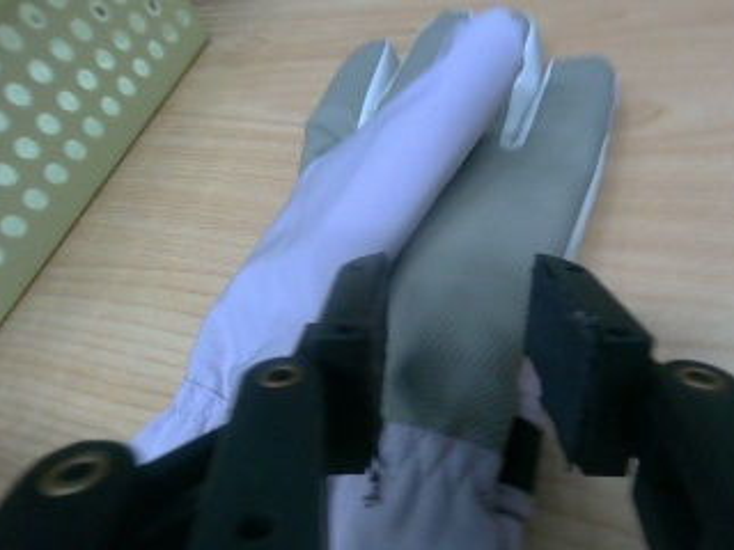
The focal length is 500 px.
depth to the lilac glove @ (430, 230) (centimeters) = 14
extra camera distance point (434, 470) compared to point (682, 516) (centimeters) = 5
range to point (129, 166) (centimeters) = 26
point (503, 340) distance from viewpoint (centimeters) = 12
which nearer point (627, 443) or point (134, 367) = point (627, 443)
measured distance point (434, 470) to the lilac glove @ (430, 230) (centimeters) = 7
